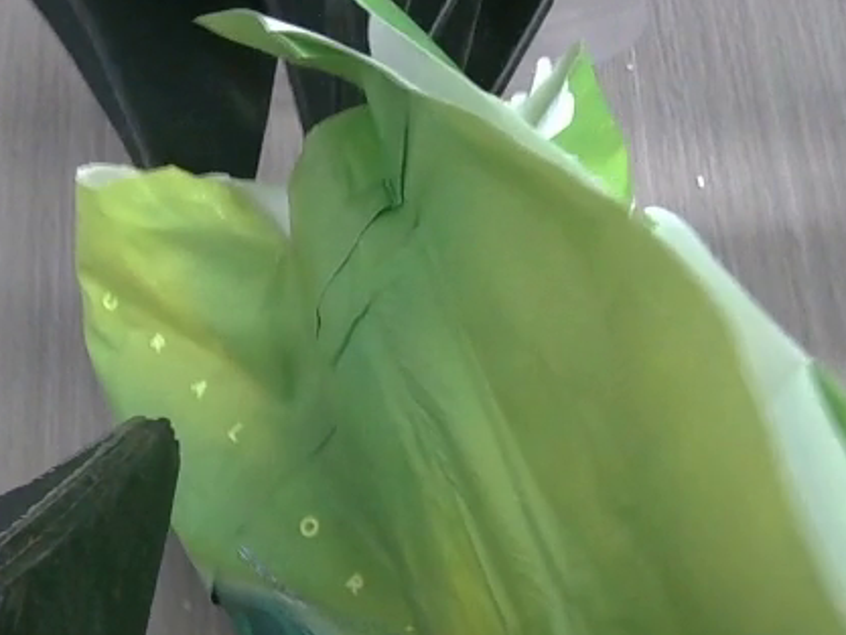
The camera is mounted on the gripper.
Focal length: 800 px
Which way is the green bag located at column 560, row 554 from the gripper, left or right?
Right
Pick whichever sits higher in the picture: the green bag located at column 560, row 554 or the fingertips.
The fingertips
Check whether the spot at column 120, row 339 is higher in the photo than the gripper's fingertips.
Yes
